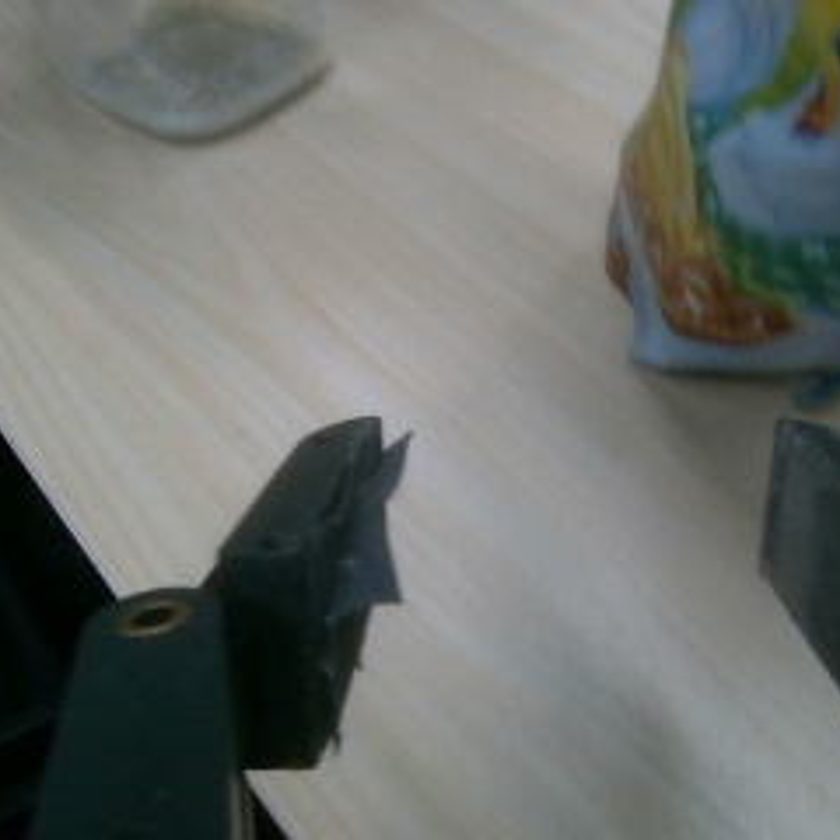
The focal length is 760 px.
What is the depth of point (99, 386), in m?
0.179
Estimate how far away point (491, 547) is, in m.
0.156
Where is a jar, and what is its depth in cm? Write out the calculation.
Pixel: (183, 64)
Endpoints: (61, 70), (320, 70)
Span in pixels = 320 - 61 = 259 px
Actual span ~ 8.6 cm
Depth = focal length * actual span / span in pixels = 760 * 8.6 / 259 = 25.2 cm
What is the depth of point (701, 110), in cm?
14.1
